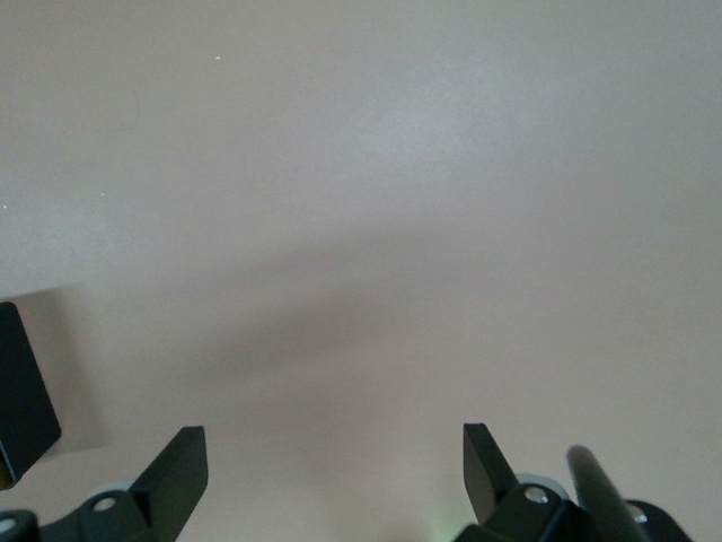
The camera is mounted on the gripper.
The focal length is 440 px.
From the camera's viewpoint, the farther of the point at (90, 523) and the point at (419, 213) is the point at (419, 213).
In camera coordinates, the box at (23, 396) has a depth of 59.7 centimeters.
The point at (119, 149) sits 57.5 centimeters from the camera.
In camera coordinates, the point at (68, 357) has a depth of 63.8 centimeters.
